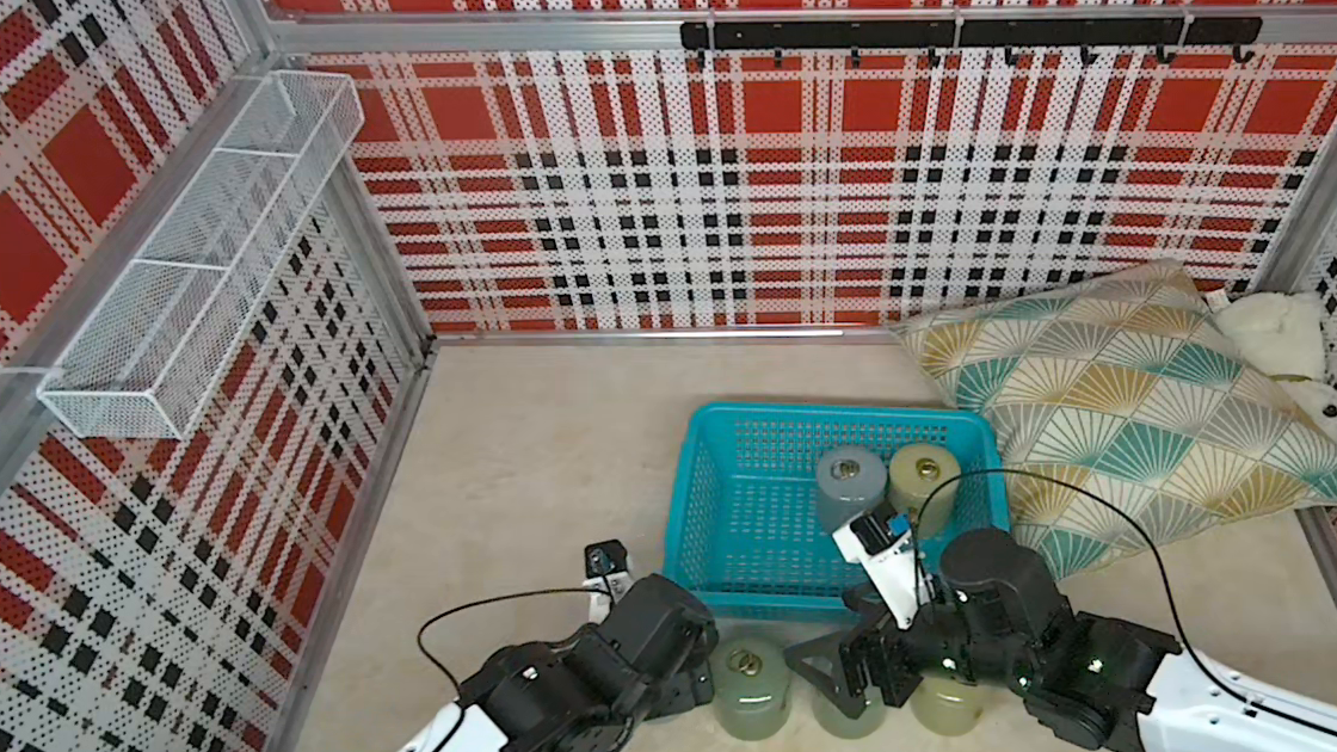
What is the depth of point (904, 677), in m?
0.677
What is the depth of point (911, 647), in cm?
66.9
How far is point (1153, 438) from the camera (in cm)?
91.8
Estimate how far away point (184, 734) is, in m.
0.805
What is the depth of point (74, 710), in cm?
68.1
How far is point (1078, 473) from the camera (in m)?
0.902
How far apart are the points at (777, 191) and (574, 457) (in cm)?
42.5
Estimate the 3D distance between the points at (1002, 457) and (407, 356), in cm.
84.9
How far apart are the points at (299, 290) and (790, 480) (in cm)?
61.1
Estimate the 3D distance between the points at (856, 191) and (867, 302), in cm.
19.7
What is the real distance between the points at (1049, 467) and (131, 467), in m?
0.850
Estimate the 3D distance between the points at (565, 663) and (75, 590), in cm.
41.7
